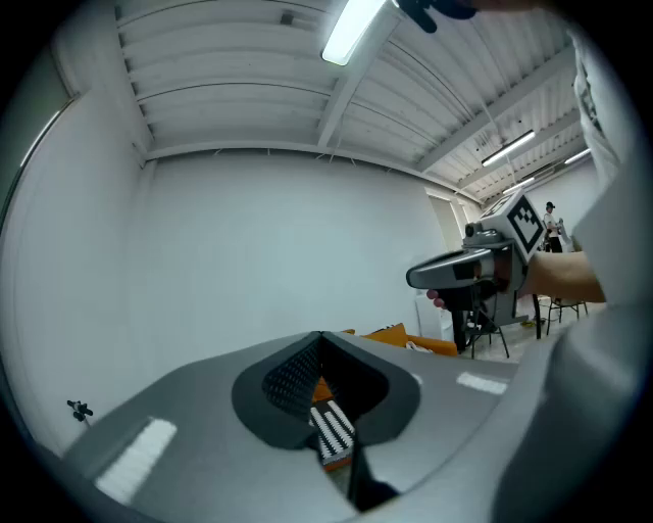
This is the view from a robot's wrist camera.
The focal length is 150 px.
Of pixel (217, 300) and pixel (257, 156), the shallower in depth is pixel (217, 300).
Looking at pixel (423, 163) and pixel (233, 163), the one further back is pixel (423, 163).
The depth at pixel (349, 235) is 1.68 m.
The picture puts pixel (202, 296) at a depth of 1.04 m.
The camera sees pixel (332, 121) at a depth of 1.29 m.
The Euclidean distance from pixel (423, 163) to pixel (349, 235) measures 2.22 m.
